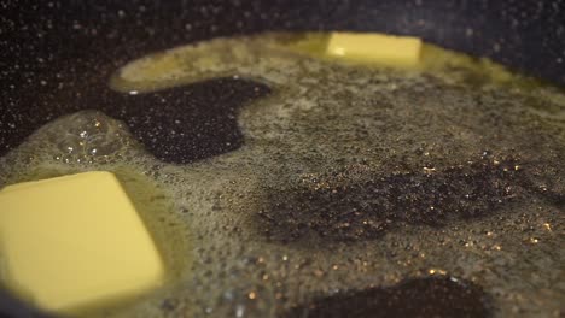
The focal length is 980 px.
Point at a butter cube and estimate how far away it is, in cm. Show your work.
Position in the image: (376, 48)
Edge pixels: (327, 45), (419, 52)
Size in pixels = √((419 − 327)² + (52 − 45)²) = 92 px
Real size ≈ 4.0 cm
Distance = focal length × real size / size in pixels = 980 × 4.0 / 92 = 42.6 cm
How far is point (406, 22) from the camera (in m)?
0.451
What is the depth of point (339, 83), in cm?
41.4
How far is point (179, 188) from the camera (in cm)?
35.7
